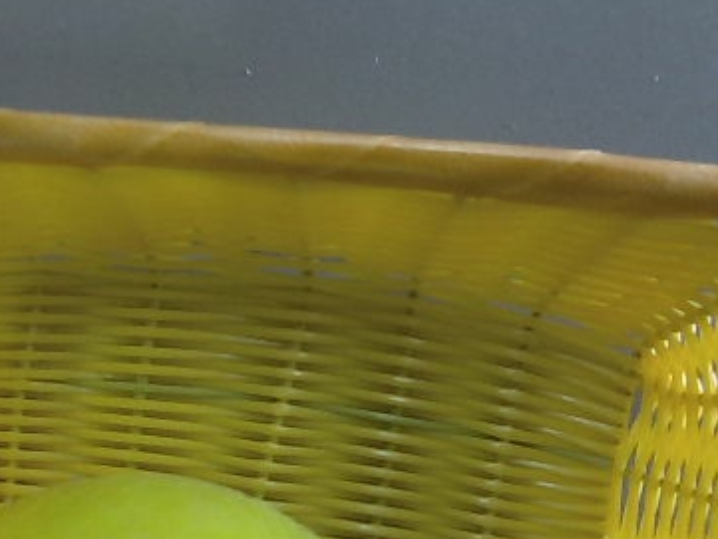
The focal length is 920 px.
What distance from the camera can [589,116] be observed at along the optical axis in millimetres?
273

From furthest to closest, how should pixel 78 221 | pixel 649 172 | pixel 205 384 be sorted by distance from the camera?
pixel 205 384 → pixel 78 221 → pixel 649 172

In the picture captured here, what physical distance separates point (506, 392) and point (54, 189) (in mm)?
133

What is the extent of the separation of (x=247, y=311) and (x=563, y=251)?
0.09m

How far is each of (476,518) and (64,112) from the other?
0.17 meters

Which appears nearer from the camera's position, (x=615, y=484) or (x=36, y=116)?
(x=36, y=116)

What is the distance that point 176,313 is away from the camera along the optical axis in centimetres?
26.4

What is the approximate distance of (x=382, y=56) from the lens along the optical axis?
0.28 meters

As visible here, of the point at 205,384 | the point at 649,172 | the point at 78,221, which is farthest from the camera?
the point at 205,384

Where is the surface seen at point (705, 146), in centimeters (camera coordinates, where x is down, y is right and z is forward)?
(-3.5, 9.8, 27.1)

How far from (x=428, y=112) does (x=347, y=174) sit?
75 millimetres

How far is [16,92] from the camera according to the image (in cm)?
28.1

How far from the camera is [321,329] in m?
0.26

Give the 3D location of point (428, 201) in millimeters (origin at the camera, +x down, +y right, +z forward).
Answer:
(-16, 16, 215)

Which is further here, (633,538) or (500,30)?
(500,30)

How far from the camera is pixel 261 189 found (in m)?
0.22

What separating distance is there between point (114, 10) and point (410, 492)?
169mm

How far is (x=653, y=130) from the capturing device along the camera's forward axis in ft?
0.89

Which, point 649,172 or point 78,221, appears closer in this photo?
point 649,172

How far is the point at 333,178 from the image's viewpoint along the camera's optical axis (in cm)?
20.9

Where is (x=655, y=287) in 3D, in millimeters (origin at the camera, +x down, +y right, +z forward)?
(5, 75, 236)

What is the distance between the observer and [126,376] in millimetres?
265
